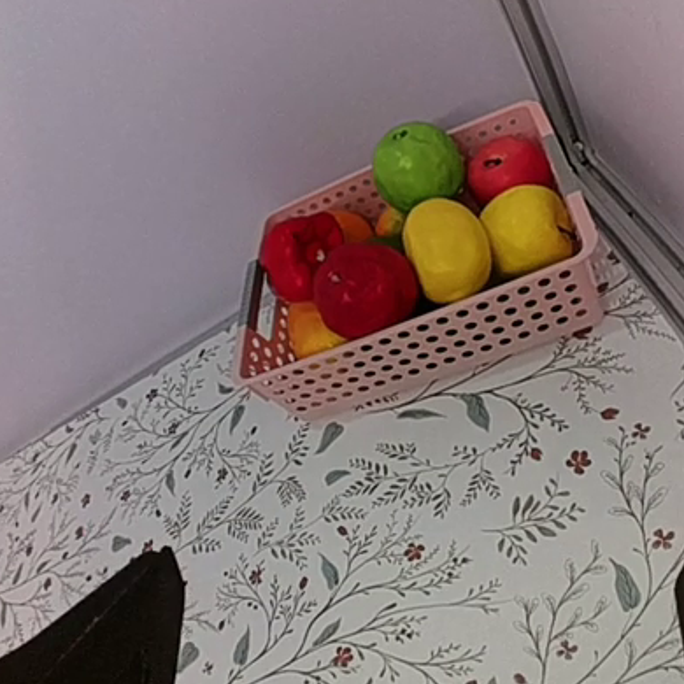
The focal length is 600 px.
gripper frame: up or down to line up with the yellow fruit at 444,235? down
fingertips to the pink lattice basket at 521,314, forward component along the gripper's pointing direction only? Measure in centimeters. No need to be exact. 30 centimeters
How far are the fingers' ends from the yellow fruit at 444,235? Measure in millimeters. 335 millimeters
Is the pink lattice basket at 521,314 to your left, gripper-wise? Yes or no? no
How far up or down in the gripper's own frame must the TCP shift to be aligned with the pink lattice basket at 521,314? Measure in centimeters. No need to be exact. down 11 centimeters
